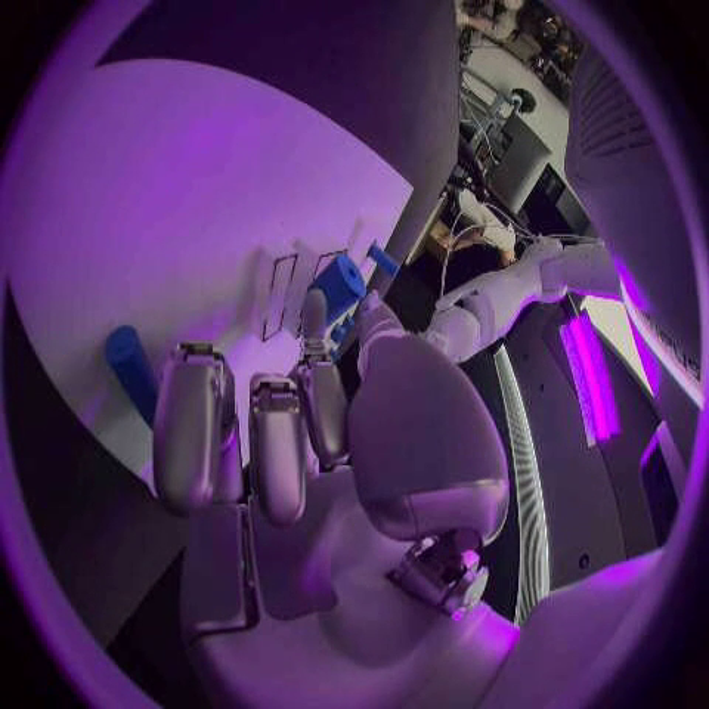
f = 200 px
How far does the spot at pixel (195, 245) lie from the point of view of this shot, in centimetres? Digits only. 6.3
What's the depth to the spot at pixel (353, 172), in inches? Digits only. 4.9
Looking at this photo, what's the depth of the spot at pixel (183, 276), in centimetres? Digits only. 6.6
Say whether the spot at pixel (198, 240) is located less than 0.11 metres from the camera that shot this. Yes.
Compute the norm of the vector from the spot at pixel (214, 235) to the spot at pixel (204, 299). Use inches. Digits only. 1.0
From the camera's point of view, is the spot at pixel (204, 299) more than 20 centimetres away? No.
